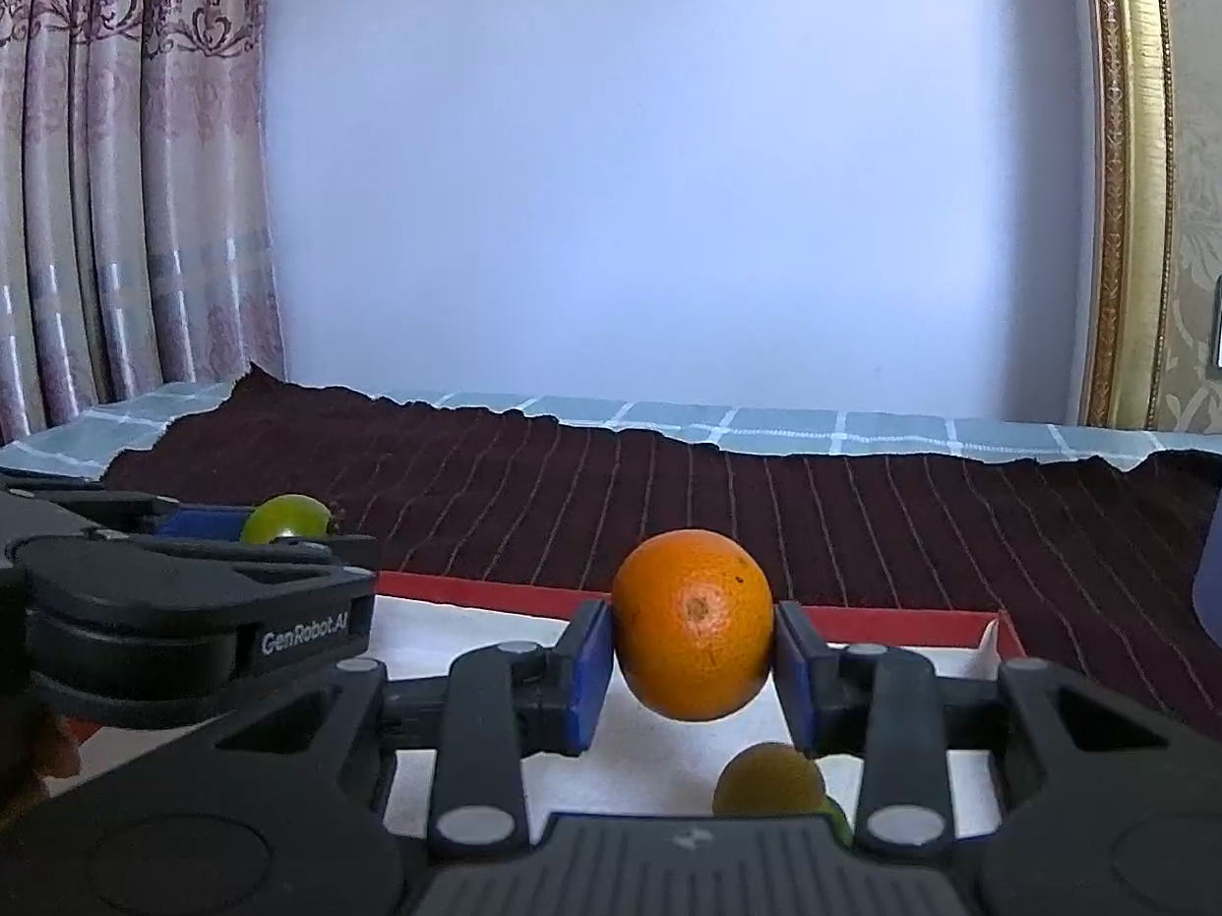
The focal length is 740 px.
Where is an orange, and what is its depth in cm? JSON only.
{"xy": [693, 637], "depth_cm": 12.8}
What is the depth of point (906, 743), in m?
0.071
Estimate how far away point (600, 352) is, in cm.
92.8
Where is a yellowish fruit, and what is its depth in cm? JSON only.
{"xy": [767, 782], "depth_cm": 15.7}
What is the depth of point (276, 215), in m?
1.063
